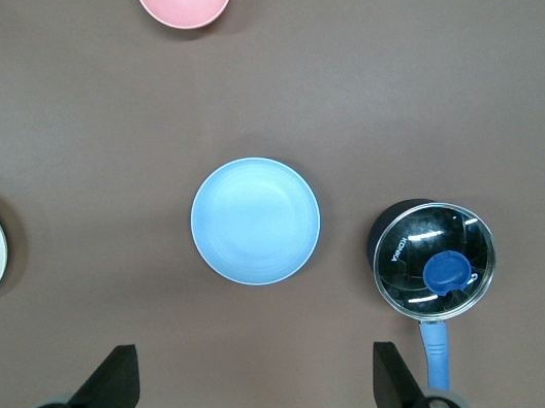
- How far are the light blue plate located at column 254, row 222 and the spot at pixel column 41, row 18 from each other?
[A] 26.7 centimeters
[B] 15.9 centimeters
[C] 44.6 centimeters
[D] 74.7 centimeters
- C
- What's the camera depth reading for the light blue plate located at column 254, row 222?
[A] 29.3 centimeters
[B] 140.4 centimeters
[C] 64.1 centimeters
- C
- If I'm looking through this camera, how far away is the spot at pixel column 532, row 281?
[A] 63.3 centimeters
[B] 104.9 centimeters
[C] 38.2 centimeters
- A
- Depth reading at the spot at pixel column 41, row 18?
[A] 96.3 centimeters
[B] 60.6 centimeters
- B
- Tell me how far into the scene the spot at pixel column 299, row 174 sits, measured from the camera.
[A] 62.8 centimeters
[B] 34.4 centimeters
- A
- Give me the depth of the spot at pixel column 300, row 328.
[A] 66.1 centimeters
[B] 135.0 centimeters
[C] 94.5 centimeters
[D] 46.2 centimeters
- A
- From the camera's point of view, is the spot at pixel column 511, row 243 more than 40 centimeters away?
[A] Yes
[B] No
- A
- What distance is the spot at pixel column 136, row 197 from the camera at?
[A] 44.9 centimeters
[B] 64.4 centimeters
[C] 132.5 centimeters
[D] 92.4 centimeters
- B
